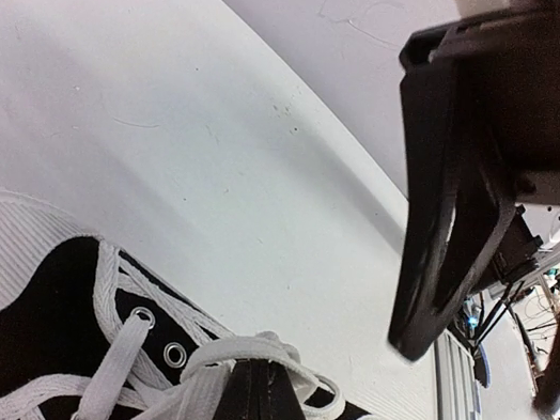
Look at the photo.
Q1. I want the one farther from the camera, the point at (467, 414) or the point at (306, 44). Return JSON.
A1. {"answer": "point at (306, 44)"}

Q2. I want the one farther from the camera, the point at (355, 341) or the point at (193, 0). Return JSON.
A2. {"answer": "point at (193, 0)"}

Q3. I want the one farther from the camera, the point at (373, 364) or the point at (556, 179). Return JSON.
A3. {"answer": "point at (373, 364)"}

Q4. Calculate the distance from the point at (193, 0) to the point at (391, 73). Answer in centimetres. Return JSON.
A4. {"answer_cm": 30.8}

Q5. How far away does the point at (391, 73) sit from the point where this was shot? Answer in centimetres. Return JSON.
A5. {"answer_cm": 51.2}

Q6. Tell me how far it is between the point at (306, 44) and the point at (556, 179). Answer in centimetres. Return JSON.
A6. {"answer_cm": 48.3}

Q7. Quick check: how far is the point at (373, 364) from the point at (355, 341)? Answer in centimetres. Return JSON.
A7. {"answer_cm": 2.7}

